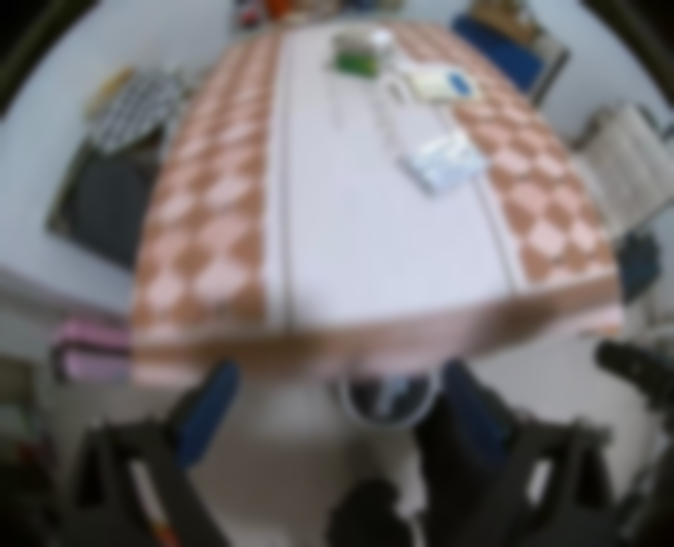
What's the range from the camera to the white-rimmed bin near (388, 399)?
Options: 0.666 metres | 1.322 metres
0.666 metres

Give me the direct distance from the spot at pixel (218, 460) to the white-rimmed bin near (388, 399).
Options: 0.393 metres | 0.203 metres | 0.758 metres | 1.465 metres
0.758 metres

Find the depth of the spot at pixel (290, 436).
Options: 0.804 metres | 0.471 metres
0.804 metres

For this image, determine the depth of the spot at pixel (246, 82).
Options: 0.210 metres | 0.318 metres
0.318 metres

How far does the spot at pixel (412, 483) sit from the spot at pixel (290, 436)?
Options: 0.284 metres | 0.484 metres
0.484 metres

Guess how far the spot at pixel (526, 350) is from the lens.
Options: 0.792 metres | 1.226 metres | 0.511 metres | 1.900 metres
0.792 metres

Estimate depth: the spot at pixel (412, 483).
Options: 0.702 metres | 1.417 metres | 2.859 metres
0.702 metres

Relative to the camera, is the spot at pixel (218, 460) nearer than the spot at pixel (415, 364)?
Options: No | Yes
No

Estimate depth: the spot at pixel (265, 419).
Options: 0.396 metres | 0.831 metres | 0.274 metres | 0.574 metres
0.831 metres

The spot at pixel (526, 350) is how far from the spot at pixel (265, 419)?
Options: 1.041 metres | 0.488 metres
1.041 metres

